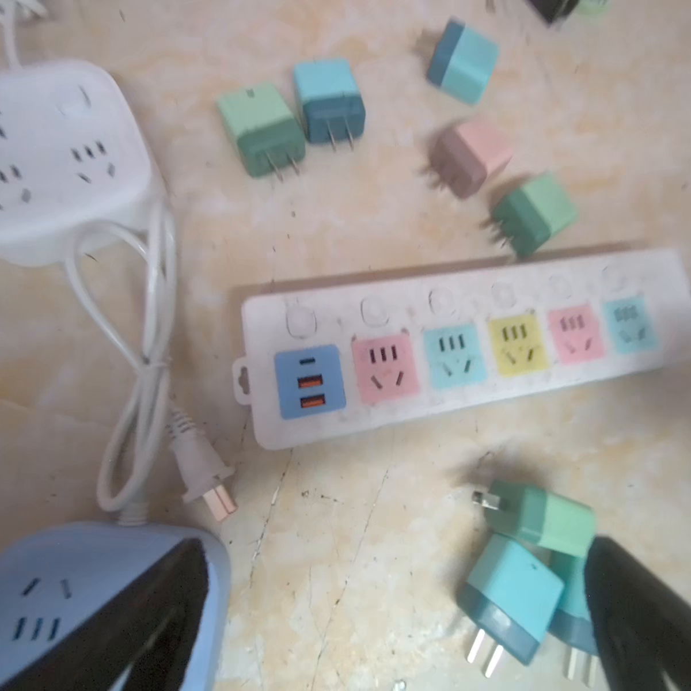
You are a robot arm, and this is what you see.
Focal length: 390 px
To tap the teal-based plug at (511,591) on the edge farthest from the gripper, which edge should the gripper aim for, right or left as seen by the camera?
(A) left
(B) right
(B)
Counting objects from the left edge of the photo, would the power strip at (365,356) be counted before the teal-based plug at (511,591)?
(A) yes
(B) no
(A)
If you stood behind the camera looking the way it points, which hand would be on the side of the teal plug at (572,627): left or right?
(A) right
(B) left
(A)
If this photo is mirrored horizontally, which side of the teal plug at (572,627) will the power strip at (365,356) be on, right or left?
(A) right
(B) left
(A)
